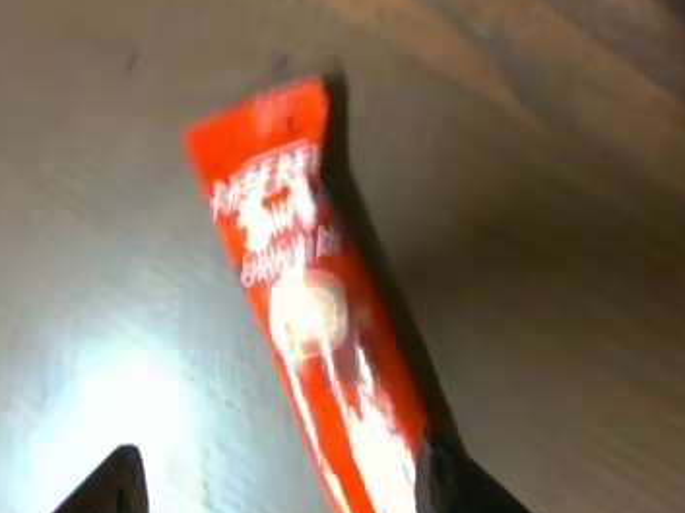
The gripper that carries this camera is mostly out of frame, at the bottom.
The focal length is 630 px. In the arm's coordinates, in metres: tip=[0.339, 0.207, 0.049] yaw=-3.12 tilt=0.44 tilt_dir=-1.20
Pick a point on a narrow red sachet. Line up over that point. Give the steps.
Narrow red sachet: at (311, 342)
Spot straight below the gripper: (299, 414)
Gap right in the picture ~ 0.002 m
Gap up in the picture ~ 0.016 m
Picture right, in the arm's axes = (cos(yaw), sin(yaw)) = (cos(-3.12), sin(-3.12)) = (-1.000, -0.022)
Picture up, in the arm's axes = (-sin(yaw), cos(yaw)) = (0.022, -1.000)
Move = gap right * picture right + gap up * picture up = 0.002 * (-1.000, -0.022) + 0.016 * (0.022, -1.000) = (-0.002, -0.016) m
Target = tip + move = (0.339, 0.207) + (-0.002, -0.016) = (0.337, 0.191) m
Distance to move = sqrt((-0.002)**2 + (-0.016)**2) = 0.016 m
Lined up already (within 0.02 m)? 0.016 < 0.02, so yes
